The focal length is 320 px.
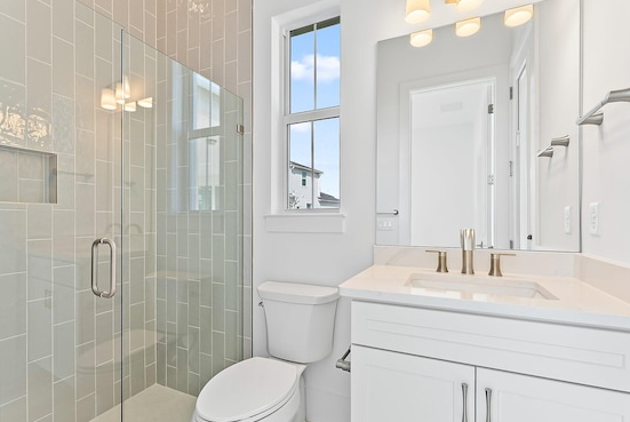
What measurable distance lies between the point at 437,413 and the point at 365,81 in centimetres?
147

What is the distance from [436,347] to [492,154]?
914 millimetres

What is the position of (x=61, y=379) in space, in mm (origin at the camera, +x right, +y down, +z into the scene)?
(-1189, 789, 1460)

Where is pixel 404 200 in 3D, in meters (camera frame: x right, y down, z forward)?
(0.44, -0.05, 1.58)

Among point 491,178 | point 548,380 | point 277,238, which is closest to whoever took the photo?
point 548,380

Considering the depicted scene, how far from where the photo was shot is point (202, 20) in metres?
2.13

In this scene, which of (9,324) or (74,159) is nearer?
(9,324)

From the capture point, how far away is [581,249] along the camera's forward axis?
1245mm

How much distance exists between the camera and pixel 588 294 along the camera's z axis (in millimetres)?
996

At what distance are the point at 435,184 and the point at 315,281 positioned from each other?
0.80 metres

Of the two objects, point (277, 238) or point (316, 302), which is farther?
point (277, 238)

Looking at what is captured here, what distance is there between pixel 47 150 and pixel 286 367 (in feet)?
4.90

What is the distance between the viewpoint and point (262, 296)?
167 centimetres

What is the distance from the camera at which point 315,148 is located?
188 cm

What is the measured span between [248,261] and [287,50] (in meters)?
1.32

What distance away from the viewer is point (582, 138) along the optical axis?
4.09ft

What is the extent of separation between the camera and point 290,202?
1.93 m

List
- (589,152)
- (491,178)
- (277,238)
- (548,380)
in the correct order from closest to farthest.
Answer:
(548,380), (589,152), (491,178), (277,238)

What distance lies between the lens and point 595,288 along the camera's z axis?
3.51 ft

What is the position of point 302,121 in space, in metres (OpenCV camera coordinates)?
(-0.08, -0.53, 1.91)

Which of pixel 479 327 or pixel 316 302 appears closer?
pixel 479 327

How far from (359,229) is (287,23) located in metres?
1.31

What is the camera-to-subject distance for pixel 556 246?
4.29 ft
